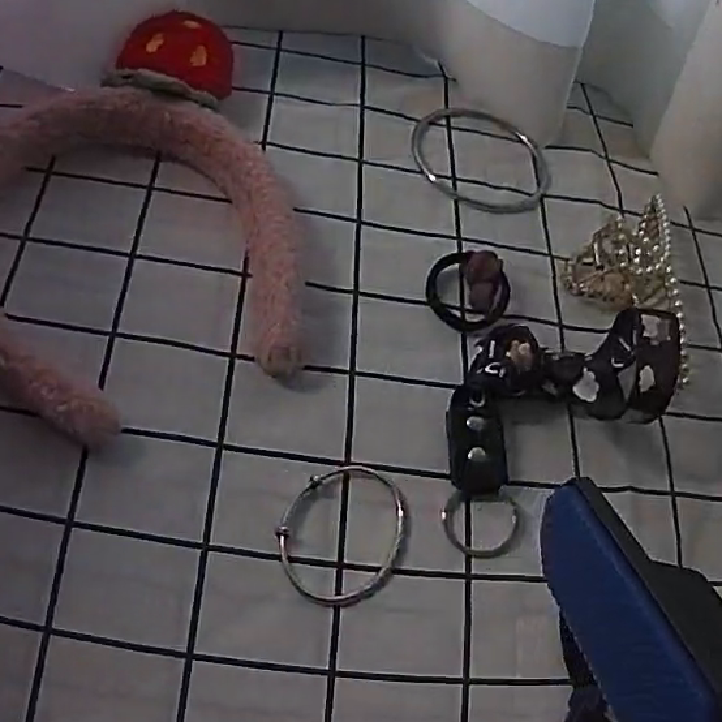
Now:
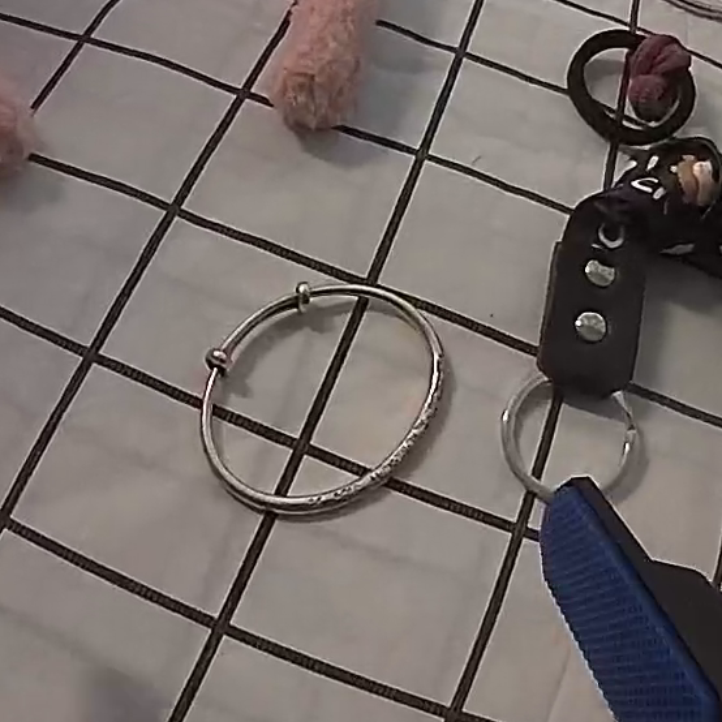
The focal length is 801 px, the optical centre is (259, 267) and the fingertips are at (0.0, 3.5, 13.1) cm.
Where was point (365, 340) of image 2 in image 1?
[355, 496]
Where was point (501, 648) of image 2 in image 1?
[478, 639]
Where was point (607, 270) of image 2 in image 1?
[480, 420]
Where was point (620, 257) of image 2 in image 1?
[486, 410]
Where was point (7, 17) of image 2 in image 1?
[51, 323]
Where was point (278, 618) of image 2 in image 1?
[360, 659]
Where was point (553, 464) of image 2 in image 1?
[475, 537]
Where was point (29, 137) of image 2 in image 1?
[118, 419]
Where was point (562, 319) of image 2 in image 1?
[460, 455]
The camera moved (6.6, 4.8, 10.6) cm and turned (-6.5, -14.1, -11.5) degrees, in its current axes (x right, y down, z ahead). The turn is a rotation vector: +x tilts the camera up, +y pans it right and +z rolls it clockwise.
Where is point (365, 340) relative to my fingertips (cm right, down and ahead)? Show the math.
In image 1: (355, 496)
Lens distortion: small
Corrected for the turn = (355, 496) rotated by (6.5, 14.1, 11.5) degrees = (517, 445)
Shift in x = 517 - 365 = 152 px
Pixels from centre = 517 - 259 = 258 px
Depth = (focal length × move right - pixels from centre × move ahead) / shift = (801 × 6.6 - 258 × 10.6) / 152 = (5286.6 - 2734.8) / 152 = 2551.8 / 152 = 16.8 cm
Right of the camera = (x - centre x) × depth / focal length = (365 - 259) × 16.8 / 801 = 2.2 cm
Down from the camera = (y - centre y) × depth / focal length = (340 - 267) × 16.8 / 801 = 1.5 cm
Offset = (right, down, depth) - fingertips = (2.2, 1.5, 16.8) - (0.0, 3.5, 13.1) = (2.2, -2.0, 3.7) cm
Between the fingers? no
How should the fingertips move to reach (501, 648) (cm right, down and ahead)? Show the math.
In image 1: (478, 639)
Lens distortion: significant, but it mostly cancels in the depth
Corrected for the turn = (478, 639) rotated by (6.5, 14.1, 11.5) degrees = (614, 619)
Shift in x = 614 - 501 = 113 px
Pixels from centre = 614 - 259 = 355 px
Depth = (focal length × move right - pixels from centre × move ahead) / shift = (801 × 6.6 - 355 × 10.6) / 113 = (5286.6 - 3763) / 113 = 1523.6 / 113 = 13.5 cm
Right of the camera ≈ 4.6 cm
Down from the camera ≈ 7.2 cm
Offset = (right, down, depth) - fingertips = (4.6, 7.2, 13.5) - (0.0, 3.5, 13.1) = (4.6, 3.7, 0.4) cm
Between the fingers? no
